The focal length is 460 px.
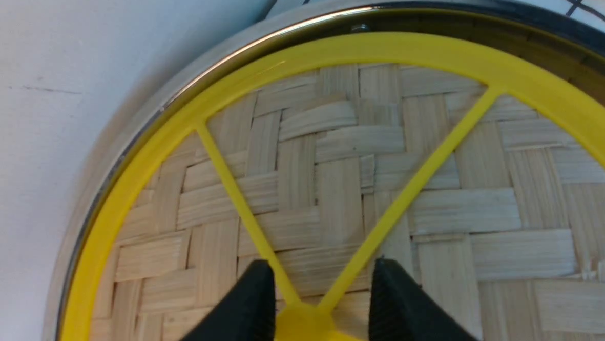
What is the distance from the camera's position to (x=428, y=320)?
8.4 cm

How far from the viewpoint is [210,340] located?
0.257ft

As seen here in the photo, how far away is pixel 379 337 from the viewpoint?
0.105m

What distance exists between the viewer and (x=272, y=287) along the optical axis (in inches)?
4.07

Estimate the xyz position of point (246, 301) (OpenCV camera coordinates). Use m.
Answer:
(-0.011, 0.026, 0.091)

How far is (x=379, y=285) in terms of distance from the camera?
0.105 m

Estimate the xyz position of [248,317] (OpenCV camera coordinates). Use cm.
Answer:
(-1.0, 2.7, 8.6)

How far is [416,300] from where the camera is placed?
0.092 m

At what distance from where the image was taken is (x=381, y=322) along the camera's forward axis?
0.102 meters

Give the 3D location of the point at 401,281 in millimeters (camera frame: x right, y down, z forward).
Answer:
(22, 24, 100)

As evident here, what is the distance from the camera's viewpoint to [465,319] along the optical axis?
0.128 m

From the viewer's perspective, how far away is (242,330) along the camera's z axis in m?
0.081
